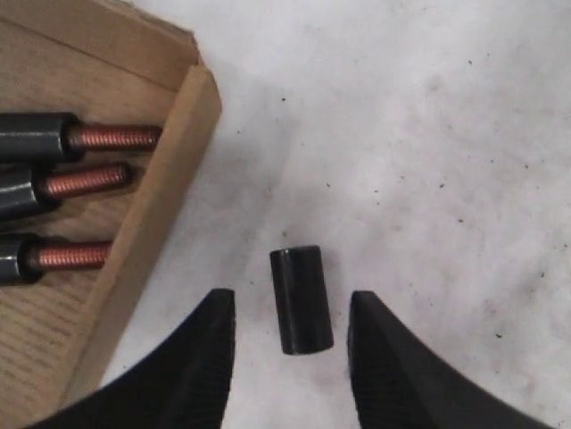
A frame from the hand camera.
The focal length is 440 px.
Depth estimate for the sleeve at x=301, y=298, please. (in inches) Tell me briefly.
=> About 5.7 inches from the camera.
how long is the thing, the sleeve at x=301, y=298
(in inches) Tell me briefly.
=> Somewhere around 1.3 inches.
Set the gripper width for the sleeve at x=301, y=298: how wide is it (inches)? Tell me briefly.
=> Best guess: 0.7 inches.
